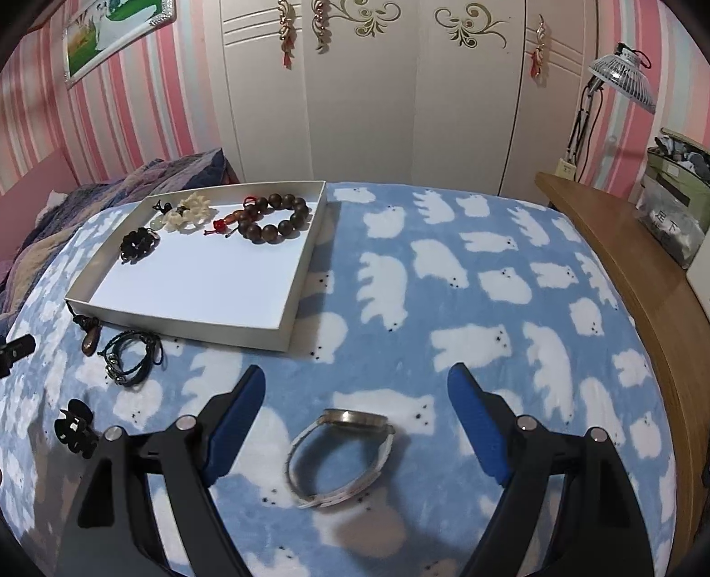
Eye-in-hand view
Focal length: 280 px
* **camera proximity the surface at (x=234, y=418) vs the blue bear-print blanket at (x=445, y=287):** The surface at (x=234, y=418).
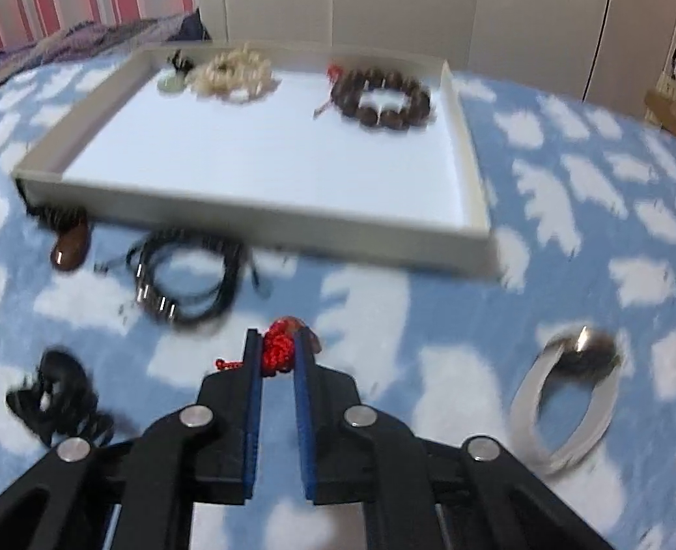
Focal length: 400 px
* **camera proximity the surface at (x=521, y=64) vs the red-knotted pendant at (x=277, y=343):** The red-knotted pendant at (x=277, y=343).
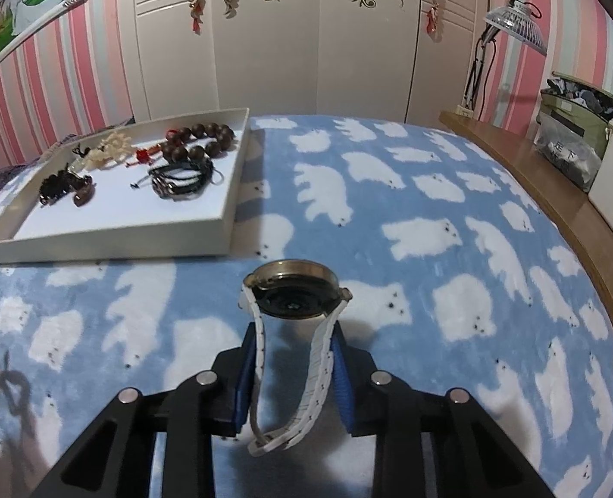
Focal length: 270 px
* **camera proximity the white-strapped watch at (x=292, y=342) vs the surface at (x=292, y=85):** The white-strapped watch at (x=292, y=342).
